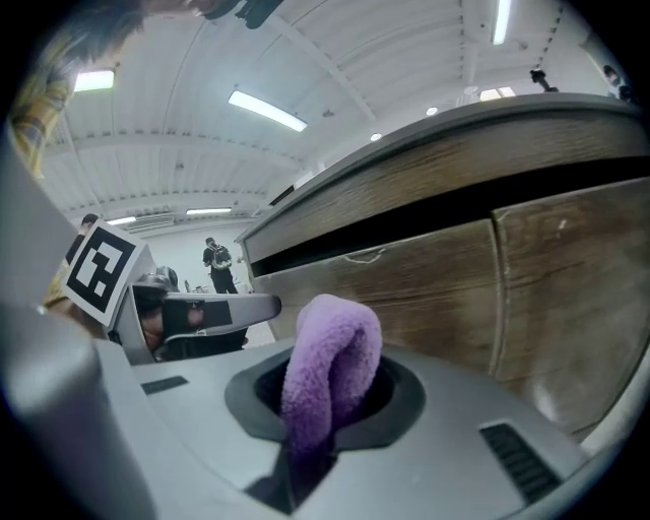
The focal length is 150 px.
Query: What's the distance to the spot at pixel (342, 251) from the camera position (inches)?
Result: Its depth is about 7.2 inches.
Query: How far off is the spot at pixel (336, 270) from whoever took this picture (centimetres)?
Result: I'd estimate 18.2 centimetres.
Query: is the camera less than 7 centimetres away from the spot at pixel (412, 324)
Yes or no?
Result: no
